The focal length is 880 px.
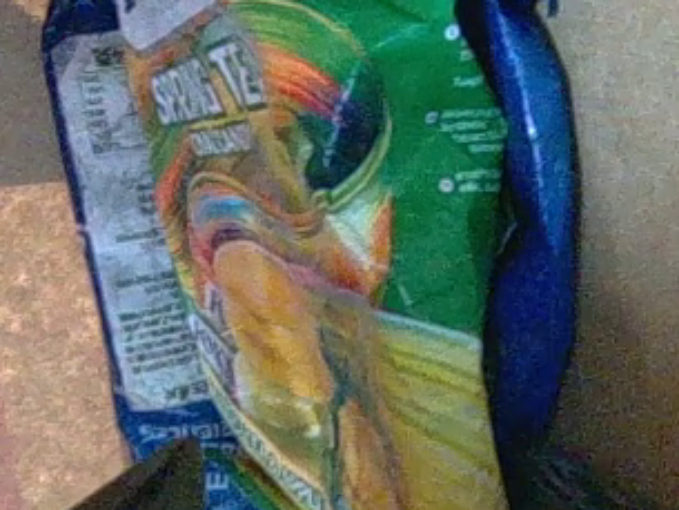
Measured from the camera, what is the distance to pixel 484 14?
125mm

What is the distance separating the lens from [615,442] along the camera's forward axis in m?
0.122

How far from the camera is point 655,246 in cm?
10.9

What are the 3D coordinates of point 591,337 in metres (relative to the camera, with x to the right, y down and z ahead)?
(0.037, 0.012, 0.127)

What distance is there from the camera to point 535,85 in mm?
121

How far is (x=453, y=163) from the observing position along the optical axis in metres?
0.125

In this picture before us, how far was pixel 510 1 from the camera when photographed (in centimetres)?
12.6

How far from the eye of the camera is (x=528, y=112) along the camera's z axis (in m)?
0.120

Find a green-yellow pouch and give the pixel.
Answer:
[310,255]

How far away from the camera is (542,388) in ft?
0.417

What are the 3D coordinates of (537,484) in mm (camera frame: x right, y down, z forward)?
(29, 34, 125)

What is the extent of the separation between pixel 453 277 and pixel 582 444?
1.34 inches
